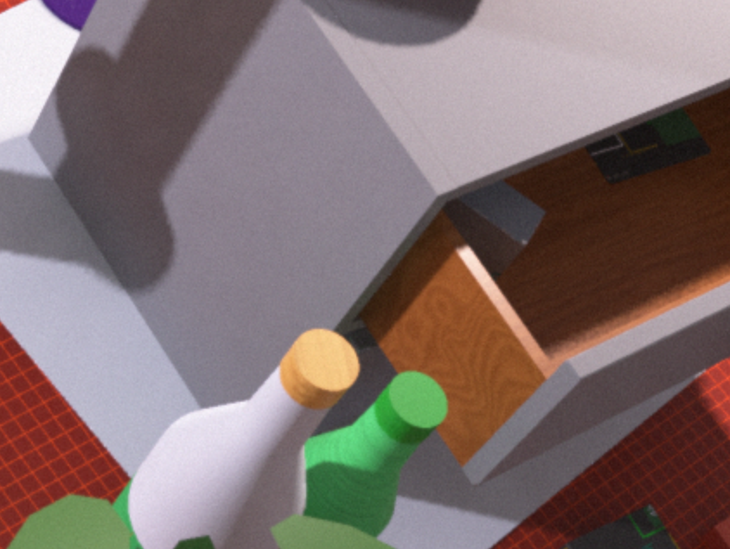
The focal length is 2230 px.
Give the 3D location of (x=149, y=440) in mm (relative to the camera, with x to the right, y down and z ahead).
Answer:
(-121, 94, 1252)

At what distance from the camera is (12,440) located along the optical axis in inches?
47.91

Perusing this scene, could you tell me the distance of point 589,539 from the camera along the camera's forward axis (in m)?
1.311

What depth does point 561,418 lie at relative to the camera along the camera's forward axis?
111.6 centimetres

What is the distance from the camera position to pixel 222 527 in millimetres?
1007

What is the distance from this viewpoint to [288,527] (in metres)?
0.856

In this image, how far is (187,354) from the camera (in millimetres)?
1270

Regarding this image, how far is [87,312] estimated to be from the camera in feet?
4.200

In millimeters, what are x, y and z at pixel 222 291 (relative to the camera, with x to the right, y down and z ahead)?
(-79, 10, 1224)

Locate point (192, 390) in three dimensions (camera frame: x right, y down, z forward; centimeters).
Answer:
(-9.9, 6.7, 127.8)

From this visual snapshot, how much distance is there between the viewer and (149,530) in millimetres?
1031

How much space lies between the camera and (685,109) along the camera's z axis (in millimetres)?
1358
